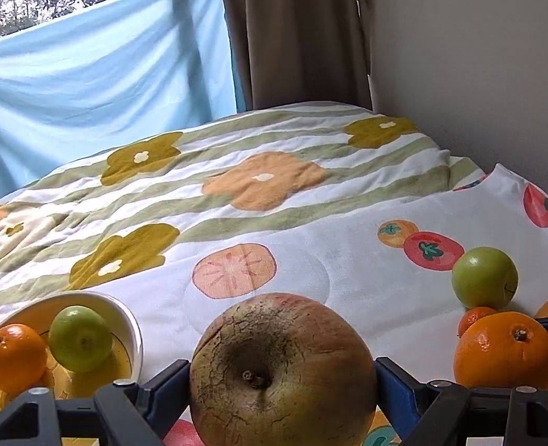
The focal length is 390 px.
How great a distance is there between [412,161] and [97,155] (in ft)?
3.25

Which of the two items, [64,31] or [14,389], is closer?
[14,389]

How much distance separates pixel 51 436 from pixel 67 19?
163.7 centimetres

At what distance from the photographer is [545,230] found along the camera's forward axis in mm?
352

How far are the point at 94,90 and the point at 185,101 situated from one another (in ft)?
1.26

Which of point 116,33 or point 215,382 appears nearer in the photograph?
point 215,382

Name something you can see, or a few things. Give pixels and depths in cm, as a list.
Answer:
- fruit-print cloth (340, 250): 37.7 cm
- large russet apple (284, 344): 12.1 cm
- green apple (80, 337): 25.9 cm
- cream bowl (134, 333): 26.9 cm

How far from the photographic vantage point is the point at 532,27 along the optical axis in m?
0.69

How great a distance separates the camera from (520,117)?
83.1 cm

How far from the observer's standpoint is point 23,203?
41.25 inches

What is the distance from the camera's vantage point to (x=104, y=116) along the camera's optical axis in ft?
4.79

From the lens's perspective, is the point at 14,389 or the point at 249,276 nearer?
the point at 14,389

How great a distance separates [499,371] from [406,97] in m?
1.31

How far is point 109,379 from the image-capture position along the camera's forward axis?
0.27m

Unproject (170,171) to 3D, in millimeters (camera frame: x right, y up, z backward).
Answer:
(-284, 148, -1054)

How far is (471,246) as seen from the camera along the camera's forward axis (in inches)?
13.95

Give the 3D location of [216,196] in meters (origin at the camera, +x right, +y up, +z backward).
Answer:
(-0.129, 0.061, -0.882)

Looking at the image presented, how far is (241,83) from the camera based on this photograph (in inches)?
59.30
